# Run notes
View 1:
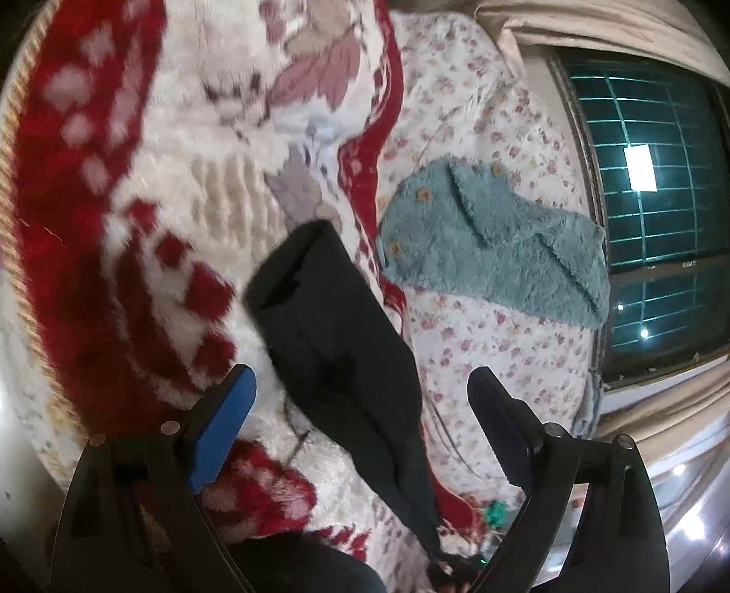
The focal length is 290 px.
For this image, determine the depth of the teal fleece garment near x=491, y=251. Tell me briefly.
That's 540 millimeters.
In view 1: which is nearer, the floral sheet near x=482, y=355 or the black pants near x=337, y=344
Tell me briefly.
The black pants is nearer the lens.
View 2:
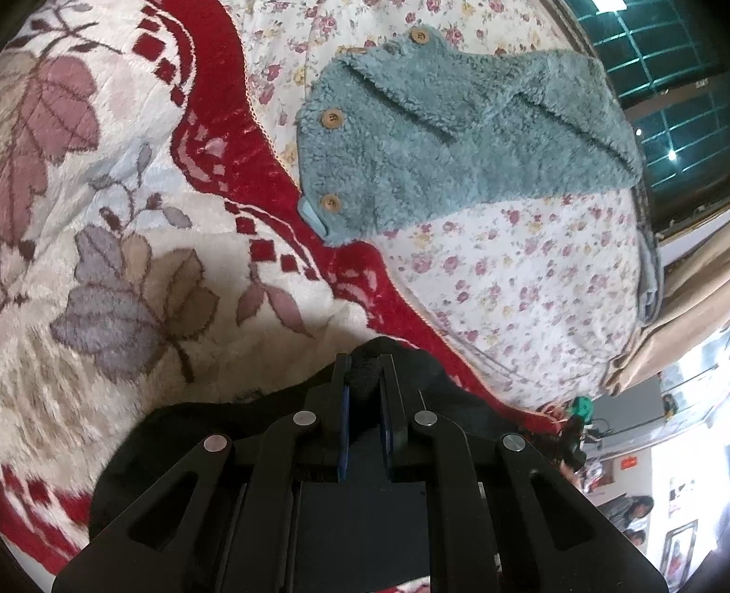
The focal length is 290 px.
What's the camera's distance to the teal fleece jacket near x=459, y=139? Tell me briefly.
Roughly 341 millimeters from the viewpoint.
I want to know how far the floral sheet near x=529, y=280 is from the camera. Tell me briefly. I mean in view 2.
Depth: 496 millimeters.
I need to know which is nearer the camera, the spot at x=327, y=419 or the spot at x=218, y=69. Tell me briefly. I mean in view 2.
It looks like the spot at x=327, y=419 is nearer.
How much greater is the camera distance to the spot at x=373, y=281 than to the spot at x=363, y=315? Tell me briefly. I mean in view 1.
The spot at x=373, y=281 sits 153 millimeters further back.
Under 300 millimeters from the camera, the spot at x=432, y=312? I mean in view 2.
No
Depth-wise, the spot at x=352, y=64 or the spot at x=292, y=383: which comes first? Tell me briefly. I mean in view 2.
The spot at x=292, y=383, by the look of it.
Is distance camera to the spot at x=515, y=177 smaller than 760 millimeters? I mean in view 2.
Yes
